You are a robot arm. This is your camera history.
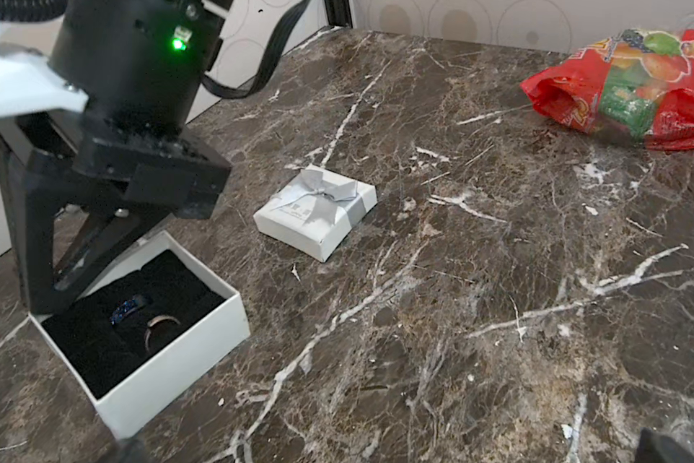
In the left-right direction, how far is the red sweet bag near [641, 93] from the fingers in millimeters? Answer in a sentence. It's 217 mm to the right.
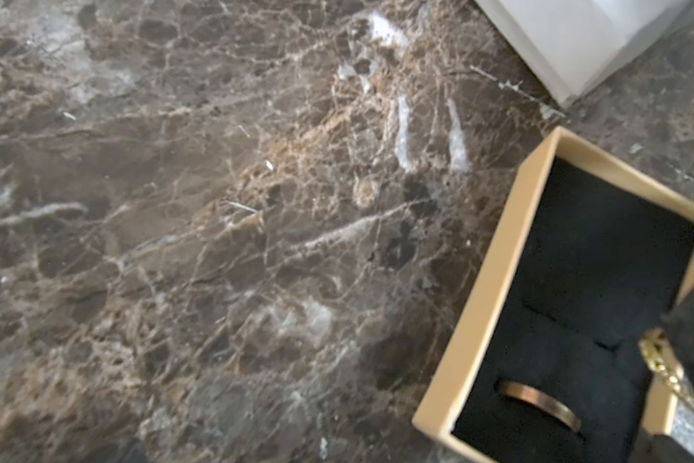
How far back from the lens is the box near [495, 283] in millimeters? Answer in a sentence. It's roughly 116 mm from the lens.
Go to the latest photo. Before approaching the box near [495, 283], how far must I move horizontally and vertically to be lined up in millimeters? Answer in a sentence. That's 25 mm to the right and 16 mm up.
